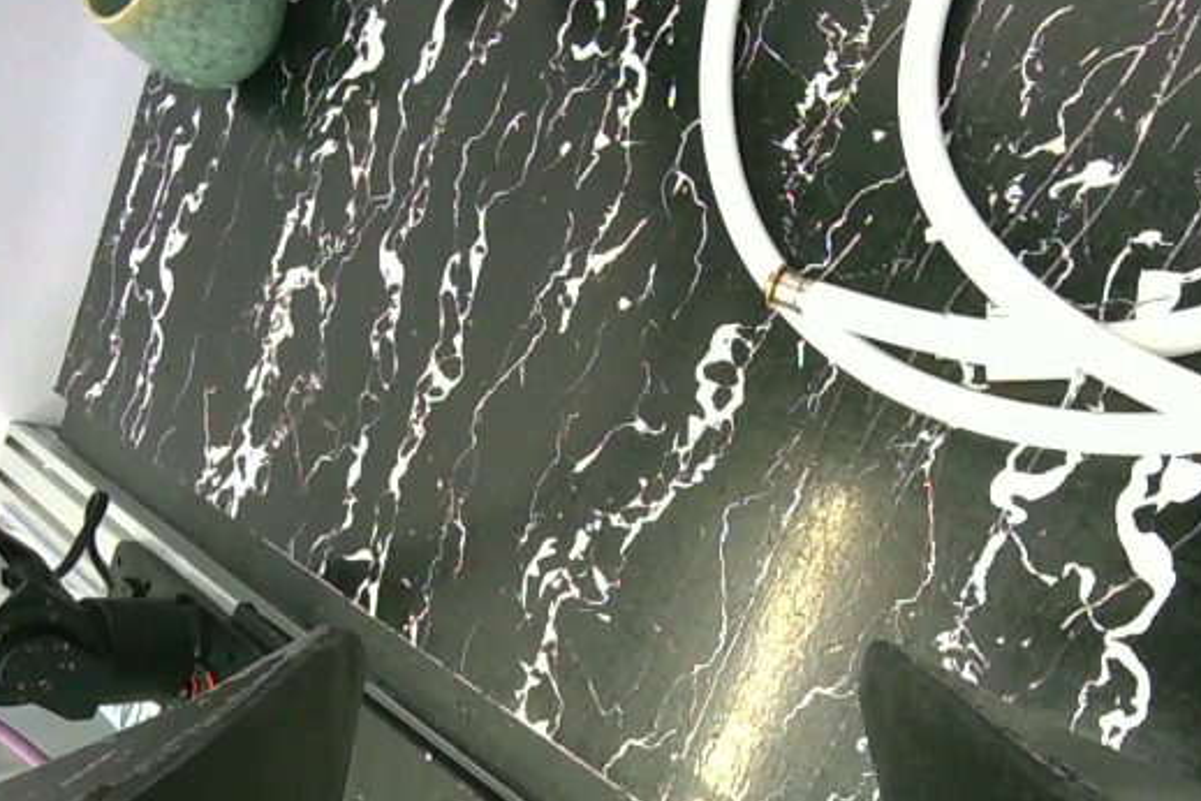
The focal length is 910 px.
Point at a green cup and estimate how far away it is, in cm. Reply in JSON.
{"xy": [197, 24], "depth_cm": 52.1}
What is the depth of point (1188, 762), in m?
0.283
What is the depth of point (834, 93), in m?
0.365
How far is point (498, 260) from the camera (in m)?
0.456
